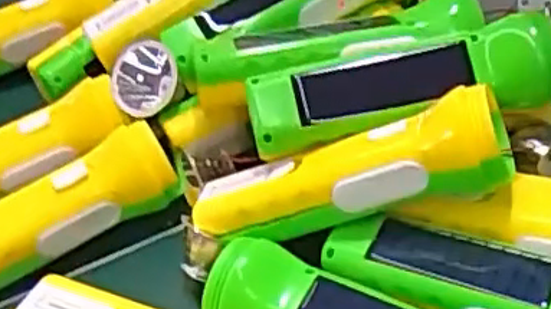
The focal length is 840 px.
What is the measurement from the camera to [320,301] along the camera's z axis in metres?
0.399

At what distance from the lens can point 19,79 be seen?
609mm

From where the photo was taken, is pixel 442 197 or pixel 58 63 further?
pixel 58 63

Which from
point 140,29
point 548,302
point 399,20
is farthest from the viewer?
point 140,29

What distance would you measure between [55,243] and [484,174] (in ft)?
0.776

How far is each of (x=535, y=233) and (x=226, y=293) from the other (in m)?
0.154

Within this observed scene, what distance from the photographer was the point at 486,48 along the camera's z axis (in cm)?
43.8

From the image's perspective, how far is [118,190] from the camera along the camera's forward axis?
47.7 cm

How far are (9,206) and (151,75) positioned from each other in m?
0.114

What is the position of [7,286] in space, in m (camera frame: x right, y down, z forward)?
(-0.147, 0.073, 0.466)

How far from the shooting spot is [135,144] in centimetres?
48.3

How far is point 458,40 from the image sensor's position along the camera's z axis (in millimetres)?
444

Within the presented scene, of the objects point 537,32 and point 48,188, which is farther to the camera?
point 48,188

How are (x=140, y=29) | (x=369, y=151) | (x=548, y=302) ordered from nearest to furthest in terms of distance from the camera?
(x=548, y=302) < (x=369, y=151) < (x=140, y=29)

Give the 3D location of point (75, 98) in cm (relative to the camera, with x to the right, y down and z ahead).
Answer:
(-12.1, -3.4, 51.9)

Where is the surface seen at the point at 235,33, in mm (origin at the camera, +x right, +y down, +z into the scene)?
(-24, -72, 506)

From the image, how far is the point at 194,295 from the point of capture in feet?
1.489

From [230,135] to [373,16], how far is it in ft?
0.361

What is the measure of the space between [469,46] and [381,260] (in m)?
0.122

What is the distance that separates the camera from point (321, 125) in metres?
0.433

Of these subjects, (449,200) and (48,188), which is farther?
(48,188)

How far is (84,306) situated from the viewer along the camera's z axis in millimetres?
420

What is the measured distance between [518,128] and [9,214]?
288 mm
